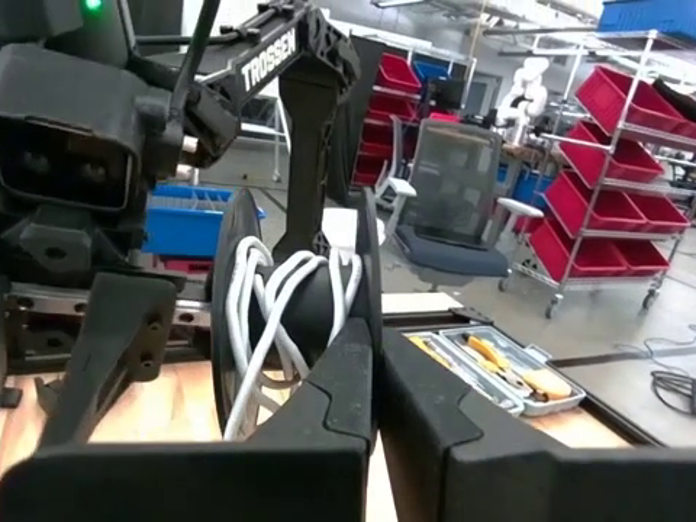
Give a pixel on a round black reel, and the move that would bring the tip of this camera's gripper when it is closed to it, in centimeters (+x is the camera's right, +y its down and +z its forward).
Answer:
(284,311), offset (-2.3, -0.5, 2.0)

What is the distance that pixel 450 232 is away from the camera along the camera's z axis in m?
2.564

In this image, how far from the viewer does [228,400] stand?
11.4cm

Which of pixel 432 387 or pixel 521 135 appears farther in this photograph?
pixel 521 135

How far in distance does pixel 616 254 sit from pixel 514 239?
0.681 meters

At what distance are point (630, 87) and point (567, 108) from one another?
2.134 feet

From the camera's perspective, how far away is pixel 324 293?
128mm

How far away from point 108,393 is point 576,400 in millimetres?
666

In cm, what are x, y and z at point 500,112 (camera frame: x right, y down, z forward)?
(110.2, -107.5, 343.9)

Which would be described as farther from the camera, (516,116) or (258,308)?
(516,116)

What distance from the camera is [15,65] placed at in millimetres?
153

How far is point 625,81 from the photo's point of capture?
290.1 centimetres

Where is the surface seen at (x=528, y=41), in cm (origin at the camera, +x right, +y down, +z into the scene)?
(205.8, -251.3, 543.8)

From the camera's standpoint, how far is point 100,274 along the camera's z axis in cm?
17.0

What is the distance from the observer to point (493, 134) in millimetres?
2788

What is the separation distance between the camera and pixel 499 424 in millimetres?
62

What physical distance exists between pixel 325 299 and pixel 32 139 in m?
0.119

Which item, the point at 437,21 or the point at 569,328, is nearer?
the point at 569,328
